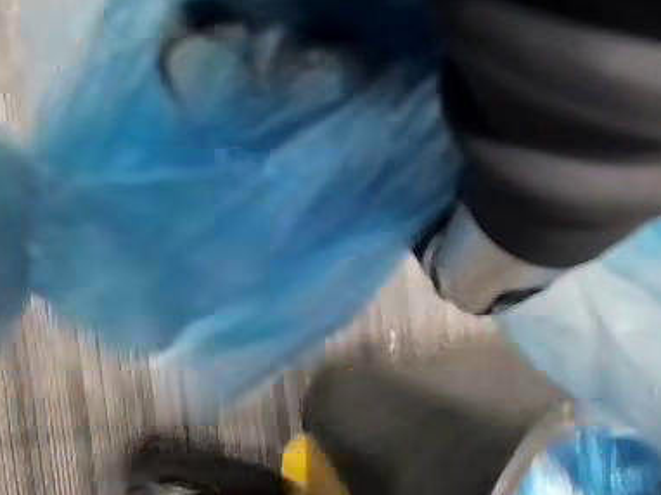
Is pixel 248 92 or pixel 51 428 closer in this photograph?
pixel 248 92

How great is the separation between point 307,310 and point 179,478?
477 millimetres

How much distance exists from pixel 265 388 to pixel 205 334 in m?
0.47

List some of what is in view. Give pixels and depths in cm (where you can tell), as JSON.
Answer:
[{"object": "bag", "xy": [225, 213]}, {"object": "dark cover", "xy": [642, 77], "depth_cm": 4.9}]

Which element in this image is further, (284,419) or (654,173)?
(284,419)

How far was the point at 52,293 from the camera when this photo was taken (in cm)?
15.4

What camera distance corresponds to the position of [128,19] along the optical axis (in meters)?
0.10

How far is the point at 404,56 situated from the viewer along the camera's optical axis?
0.303 ft

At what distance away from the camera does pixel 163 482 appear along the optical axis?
52.9cm

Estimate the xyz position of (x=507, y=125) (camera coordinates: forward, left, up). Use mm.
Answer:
(61, -22, 15)

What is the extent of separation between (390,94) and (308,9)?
20 millimetres

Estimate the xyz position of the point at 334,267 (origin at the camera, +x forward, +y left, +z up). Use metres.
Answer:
(0.123, -0.001, -0.005)

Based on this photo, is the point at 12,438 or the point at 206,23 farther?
the point at 12,438

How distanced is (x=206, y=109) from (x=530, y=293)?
7.3cm

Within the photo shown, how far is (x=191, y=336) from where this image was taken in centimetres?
13.8

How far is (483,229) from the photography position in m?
0.08

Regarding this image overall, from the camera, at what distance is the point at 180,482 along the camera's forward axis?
538mm

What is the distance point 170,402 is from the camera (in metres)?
0.56
